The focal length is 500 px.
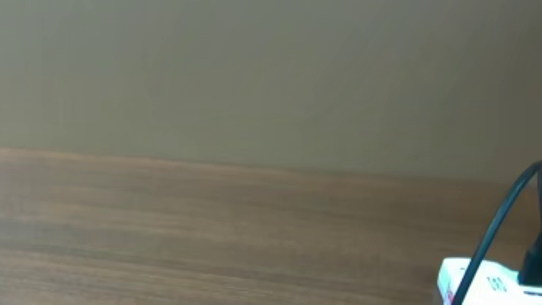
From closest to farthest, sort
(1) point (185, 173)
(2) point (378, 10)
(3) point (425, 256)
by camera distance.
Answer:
(3) point (425, 256) < (2) point (378, 10) < (1) point (185, 173)

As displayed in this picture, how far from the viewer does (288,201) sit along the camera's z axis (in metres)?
0.560

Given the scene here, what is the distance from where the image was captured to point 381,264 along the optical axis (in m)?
0.461

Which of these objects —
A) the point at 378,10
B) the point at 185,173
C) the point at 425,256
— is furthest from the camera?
the point at 185,173

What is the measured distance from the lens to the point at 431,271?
45.8cm

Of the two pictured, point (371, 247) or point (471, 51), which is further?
point (471, 51)

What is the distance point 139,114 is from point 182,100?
0.194 ft

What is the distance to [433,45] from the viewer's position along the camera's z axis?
0.579 meters

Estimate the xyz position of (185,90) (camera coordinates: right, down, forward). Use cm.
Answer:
(-10.5, -7.6, 60.4)

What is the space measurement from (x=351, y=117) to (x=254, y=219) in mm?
184

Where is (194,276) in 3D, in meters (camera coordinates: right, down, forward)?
(-0.065, 0.105, 0.416)

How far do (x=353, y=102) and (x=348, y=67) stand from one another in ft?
0.139

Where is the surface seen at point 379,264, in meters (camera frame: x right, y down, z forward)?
(0.095, 0.100, 0.461)

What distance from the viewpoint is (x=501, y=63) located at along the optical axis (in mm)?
586

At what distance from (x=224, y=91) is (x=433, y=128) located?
0.248 metres

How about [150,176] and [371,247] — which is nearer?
[371,247]

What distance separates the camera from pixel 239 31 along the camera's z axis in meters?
0.576

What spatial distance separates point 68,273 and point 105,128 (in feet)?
0.864

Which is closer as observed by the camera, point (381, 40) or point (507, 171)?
point (381, 40)

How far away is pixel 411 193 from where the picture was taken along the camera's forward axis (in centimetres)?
60.1

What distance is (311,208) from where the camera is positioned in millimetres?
546

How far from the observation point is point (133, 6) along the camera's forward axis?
56.6cm

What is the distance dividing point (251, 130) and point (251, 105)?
0.032m
